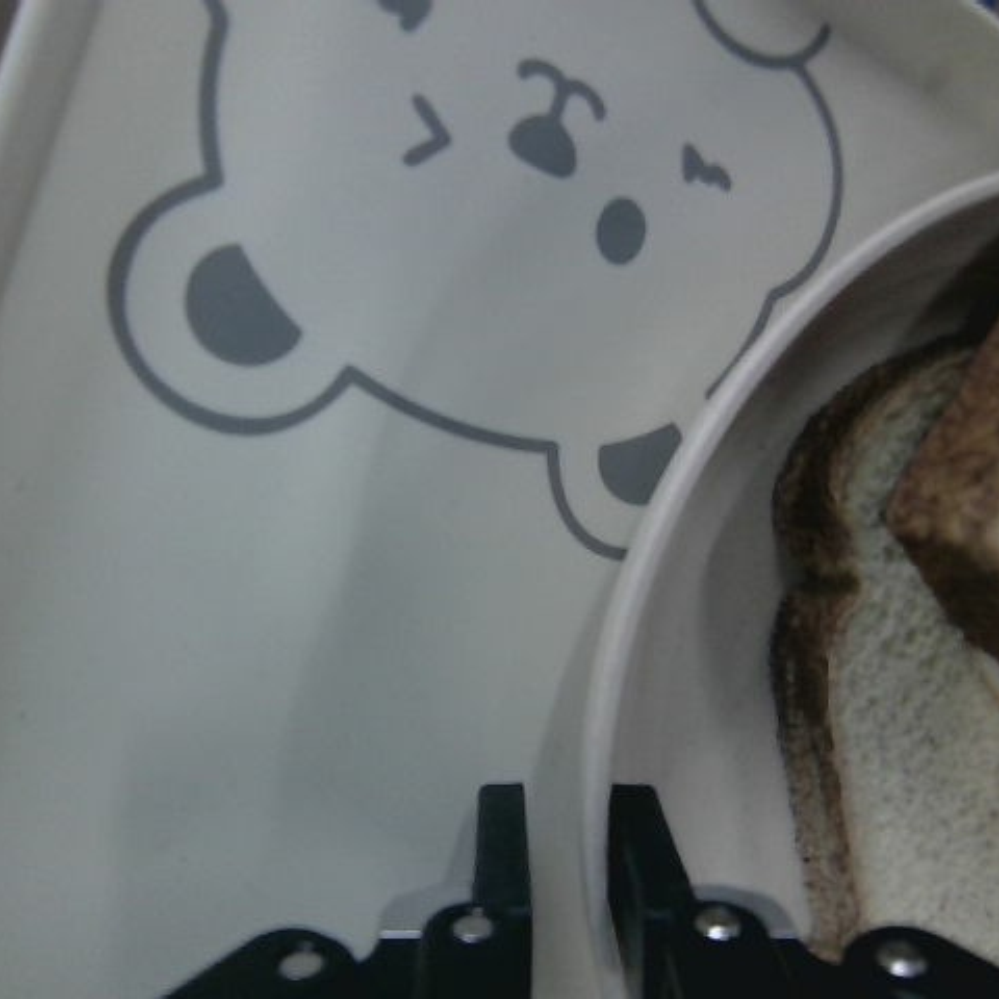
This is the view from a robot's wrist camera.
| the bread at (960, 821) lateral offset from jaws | Right by 7.7 centimetres. |
